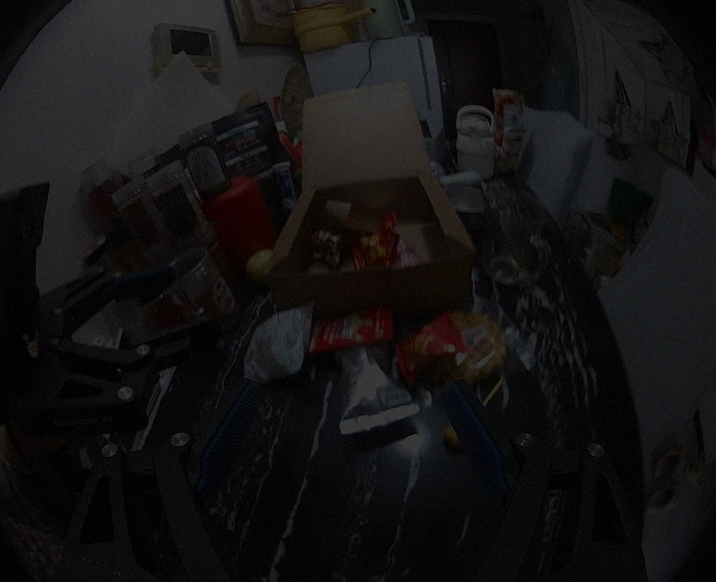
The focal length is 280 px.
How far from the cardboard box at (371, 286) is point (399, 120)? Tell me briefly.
About 0.369 meters.
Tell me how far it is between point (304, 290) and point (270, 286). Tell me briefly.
My estimate is 0.042 meters.
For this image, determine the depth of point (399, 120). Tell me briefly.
Somewhere near 0.434 meters.
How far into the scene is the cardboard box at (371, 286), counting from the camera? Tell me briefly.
Its depth is about 0.292 meters.
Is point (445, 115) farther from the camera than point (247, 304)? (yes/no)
Yes
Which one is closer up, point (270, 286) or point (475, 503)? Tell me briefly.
Point (475, 503), it seems.
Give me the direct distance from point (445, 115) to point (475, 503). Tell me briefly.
roughly 1.254 meters
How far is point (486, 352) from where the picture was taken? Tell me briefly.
About 0.247 meters.
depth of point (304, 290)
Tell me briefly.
The camera is 0.306 meters from point (304, 290).
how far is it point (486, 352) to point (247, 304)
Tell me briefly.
0.341 meters or so.
